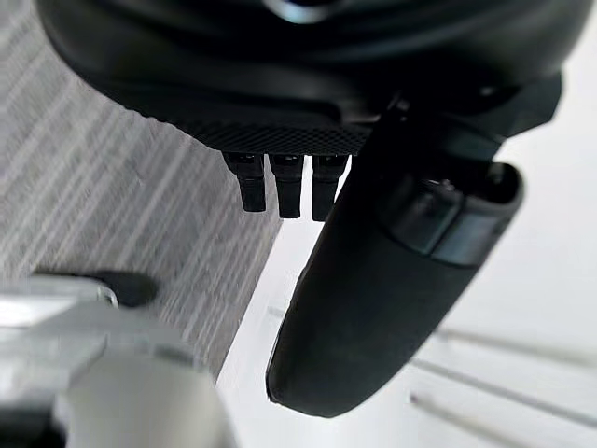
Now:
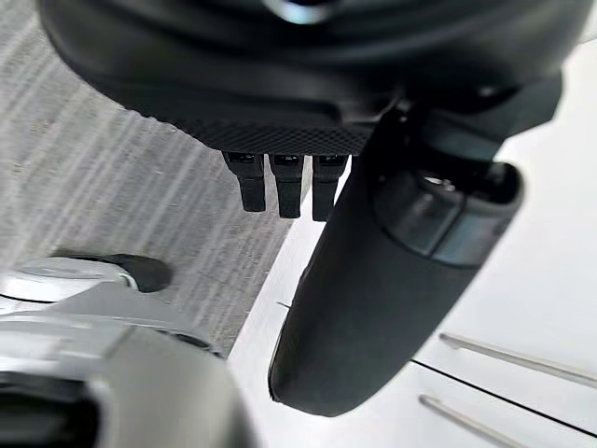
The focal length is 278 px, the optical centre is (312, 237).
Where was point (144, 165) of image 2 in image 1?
[124, 176]
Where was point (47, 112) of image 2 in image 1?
[20, 128]
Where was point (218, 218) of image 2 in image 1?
[204, 228]
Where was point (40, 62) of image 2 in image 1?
[14, 78]
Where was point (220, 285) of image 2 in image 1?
[208, 296]
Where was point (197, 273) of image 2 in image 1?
[184, 284]
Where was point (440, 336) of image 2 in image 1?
hidden
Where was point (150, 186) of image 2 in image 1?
[131, 197]
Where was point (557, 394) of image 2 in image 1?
[554, 383]
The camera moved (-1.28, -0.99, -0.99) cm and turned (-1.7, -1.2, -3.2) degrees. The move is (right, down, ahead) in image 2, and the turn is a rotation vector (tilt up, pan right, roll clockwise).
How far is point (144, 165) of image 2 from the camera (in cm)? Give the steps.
In image 1: (124, 176)
Lens distortion: small
With the camera's turn undone = (124, 176) rotated by (1.7, 1.2, 3.2) degrees = (135, 158)
Disparity in x = 135 - 144 = -9 px, too small to triangulate
Depth by eye ~ 55.4 cm
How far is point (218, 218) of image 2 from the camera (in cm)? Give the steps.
In image 1: (204, 228)
Lens distortion: small
With the camera's turn undone = (204, 228) rotated by (1.7, 1.2, 3.2) degrees = (211, 214)
Disparity in x = 211 - 218 = -7 px, too small to triangulate
Depth by eye ~ 62.8 cm
